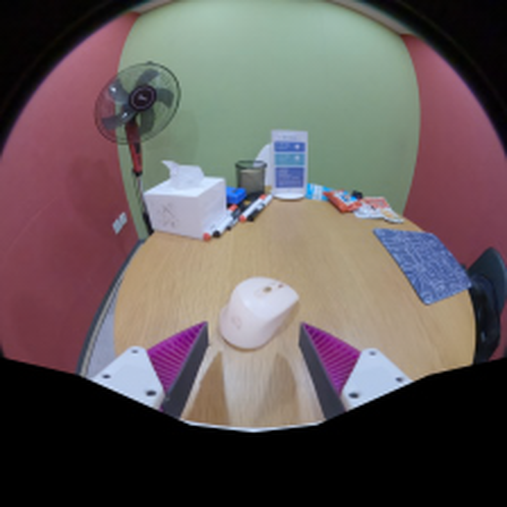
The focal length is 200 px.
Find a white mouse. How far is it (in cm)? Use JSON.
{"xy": [256, 306], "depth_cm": 21.4}
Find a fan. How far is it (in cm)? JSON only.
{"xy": [141, 112], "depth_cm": 59.6}
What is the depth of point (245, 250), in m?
0.362
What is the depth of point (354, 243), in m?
0.385
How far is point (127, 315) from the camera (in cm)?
23.6
